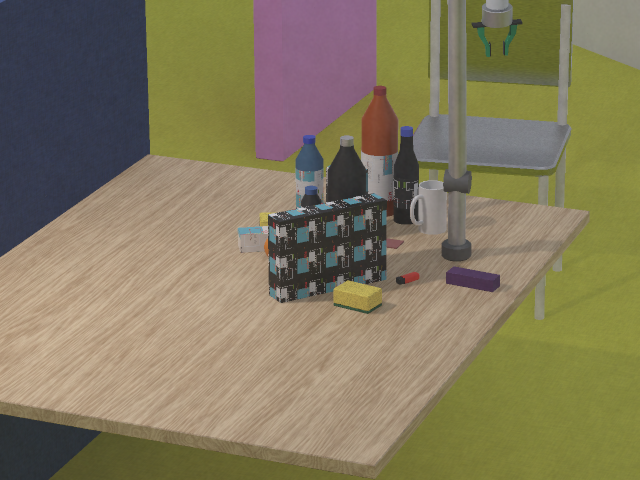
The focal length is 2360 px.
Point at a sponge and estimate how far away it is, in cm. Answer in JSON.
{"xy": [357, 297], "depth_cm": 509.7}
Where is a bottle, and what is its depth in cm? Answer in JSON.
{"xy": [405, 179], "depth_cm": 556.5}
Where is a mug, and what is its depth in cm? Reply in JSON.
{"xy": [430, 208], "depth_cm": 552.1}
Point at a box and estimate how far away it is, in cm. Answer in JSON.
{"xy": [327, 246], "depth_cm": 517.0}
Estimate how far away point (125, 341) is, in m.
4.964
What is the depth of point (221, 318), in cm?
507.8
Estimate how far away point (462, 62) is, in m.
5.196
